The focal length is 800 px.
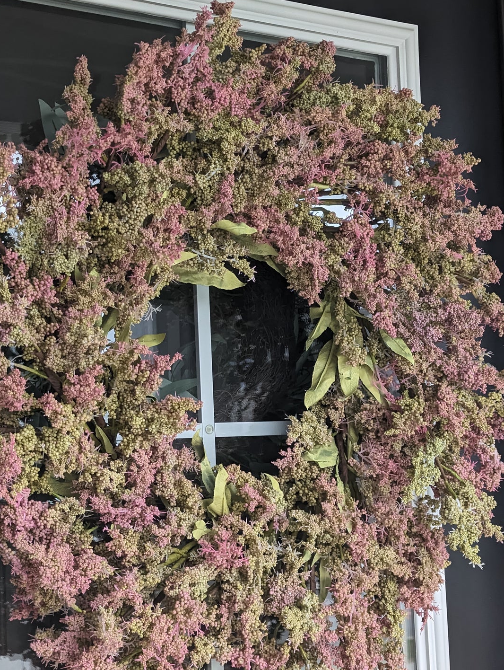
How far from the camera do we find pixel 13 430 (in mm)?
982

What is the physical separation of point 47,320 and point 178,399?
0.19 m

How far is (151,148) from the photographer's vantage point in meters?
1.09

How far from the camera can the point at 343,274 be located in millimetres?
1182

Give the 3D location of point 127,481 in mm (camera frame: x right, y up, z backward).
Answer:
(-162, -191, -1030)

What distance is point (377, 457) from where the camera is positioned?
1200 mm

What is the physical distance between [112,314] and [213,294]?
9.4 inches

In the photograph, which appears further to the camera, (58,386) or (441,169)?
(441,169)

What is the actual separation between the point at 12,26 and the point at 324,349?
655 millimetres

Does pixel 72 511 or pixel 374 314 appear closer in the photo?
pixel 72 511

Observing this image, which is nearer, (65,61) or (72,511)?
(72,511)

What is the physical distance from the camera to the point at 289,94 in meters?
1.19

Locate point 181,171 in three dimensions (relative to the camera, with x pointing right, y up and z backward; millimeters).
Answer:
(-94, 220, -1079)

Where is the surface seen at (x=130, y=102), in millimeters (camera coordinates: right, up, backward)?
(-158, 301, -1046)

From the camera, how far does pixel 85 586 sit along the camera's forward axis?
974mm

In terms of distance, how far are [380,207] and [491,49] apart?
1.86ft

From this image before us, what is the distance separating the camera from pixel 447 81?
1505 mm

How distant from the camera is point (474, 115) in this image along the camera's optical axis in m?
1.53

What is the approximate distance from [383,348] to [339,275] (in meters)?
0.13

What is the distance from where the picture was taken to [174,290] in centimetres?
122

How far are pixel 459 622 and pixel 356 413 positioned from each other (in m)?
0.49
